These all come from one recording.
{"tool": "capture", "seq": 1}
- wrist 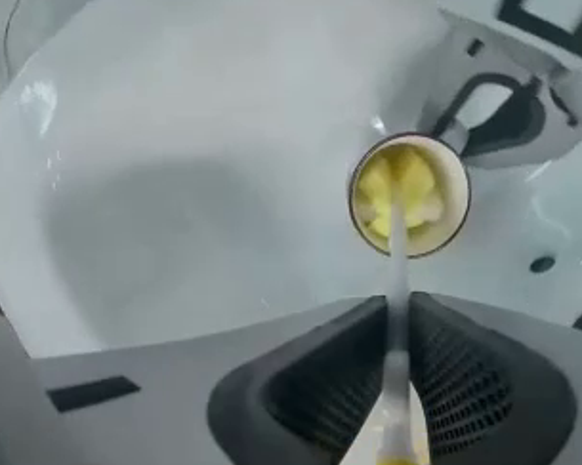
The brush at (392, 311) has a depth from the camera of 0.107 m.
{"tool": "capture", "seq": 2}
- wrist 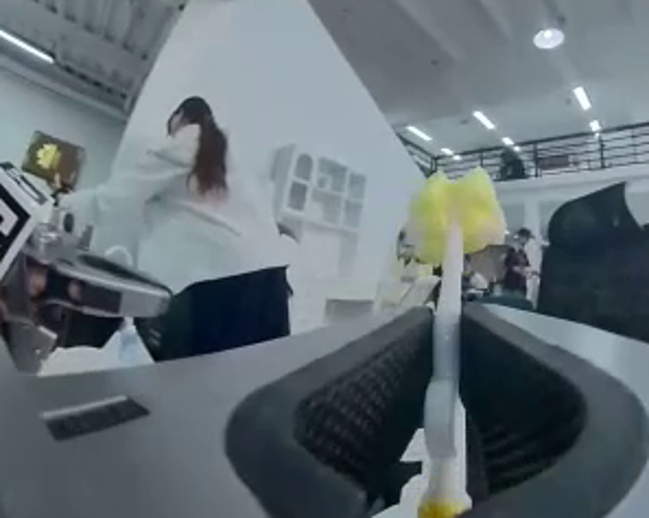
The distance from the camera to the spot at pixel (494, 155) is 6.059 m.
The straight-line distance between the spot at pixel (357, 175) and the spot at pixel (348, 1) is 4.168 m.
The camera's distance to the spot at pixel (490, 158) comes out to 6.157 m.
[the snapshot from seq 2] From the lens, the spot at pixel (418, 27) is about 5.177 m away.
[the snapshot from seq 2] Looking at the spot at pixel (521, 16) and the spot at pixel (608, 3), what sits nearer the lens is the spot at pixel (608, 3).
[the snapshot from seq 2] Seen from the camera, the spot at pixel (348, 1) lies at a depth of 5.051 m.
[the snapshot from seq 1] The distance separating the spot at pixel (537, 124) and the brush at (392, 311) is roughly 0.136 m.
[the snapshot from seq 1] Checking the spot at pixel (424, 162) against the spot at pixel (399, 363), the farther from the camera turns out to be the spot at pixel (424, 162).
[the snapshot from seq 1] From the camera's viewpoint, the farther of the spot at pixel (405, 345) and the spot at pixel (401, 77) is the spot at pixel (401, 77).
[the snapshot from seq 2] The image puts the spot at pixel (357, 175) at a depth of 3.498 m.
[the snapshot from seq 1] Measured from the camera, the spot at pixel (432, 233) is 0.169 m away.
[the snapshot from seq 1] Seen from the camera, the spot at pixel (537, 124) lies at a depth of 0.115 m.
